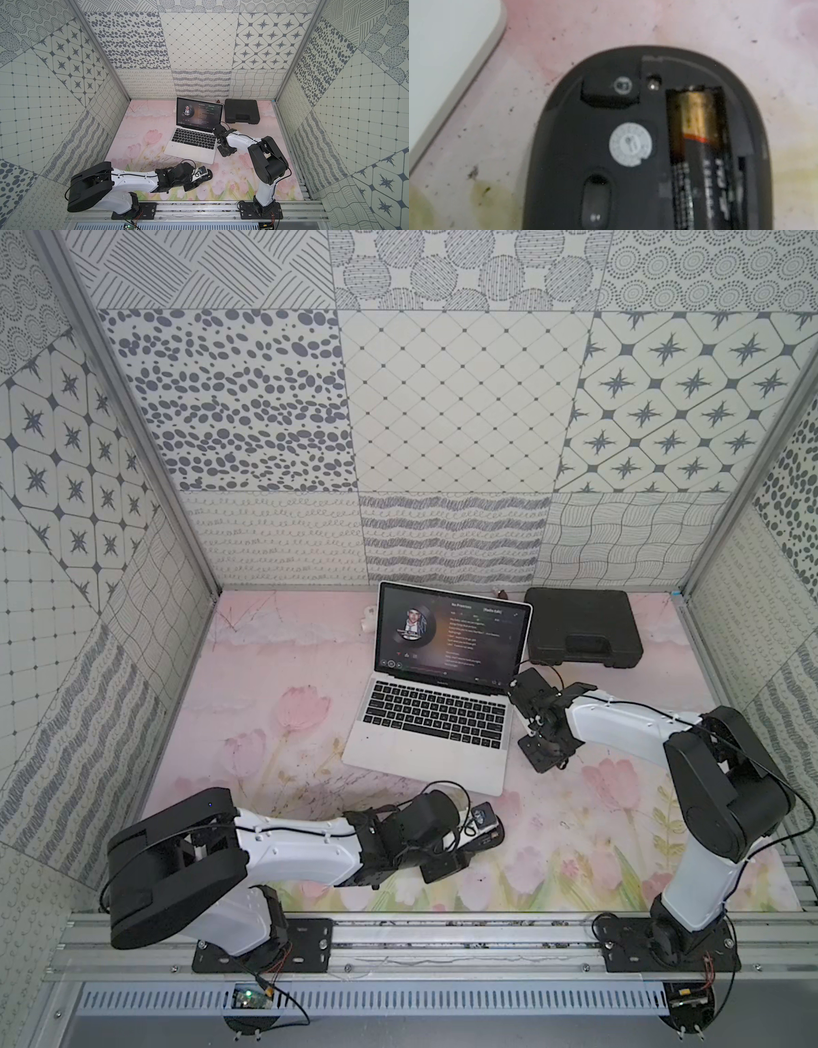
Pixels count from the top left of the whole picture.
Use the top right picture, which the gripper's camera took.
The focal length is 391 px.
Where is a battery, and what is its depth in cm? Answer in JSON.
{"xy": [699, 179], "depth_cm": 9.2}
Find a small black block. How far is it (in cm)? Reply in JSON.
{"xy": [610, 86], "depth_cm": 9.9}
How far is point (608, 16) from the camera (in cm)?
13.6
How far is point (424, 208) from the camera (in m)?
0.128
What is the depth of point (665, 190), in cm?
9.0
